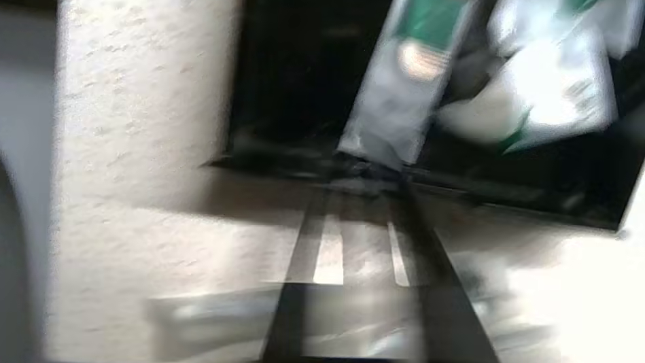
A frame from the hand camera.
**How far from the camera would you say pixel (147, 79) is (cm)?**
approximately 25 centimetres

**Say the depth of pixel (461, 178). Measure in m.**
approximately 0.24 metres

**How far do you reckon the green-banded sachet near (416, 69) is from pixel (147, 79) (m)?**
approximately 0.15 metres

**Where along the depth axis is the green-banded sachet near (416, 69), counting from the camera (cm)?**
approximately 23 centimetres

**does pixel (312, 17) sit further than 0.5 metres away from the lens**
nope

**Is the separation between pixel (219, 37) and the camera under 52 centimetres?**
yep

